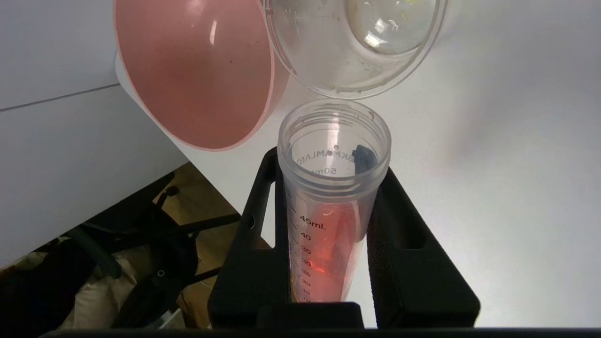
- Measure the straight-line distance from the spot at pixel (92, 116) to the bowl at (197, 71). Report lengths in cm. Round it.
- 23 centimetres
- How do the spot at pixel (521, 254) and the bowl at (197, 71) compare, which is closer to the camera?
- the spot at pixel (521, 254)
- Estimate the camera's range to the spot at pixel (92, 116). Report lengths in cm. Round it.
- 42 centimetres
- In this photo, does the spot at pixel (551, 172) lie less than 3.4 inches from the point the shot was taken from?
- no
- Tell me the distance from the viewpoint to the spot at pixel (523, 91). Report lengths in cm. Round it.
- 20 centimetres
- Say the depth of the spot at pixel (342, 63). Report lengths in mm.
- 250 millimetres
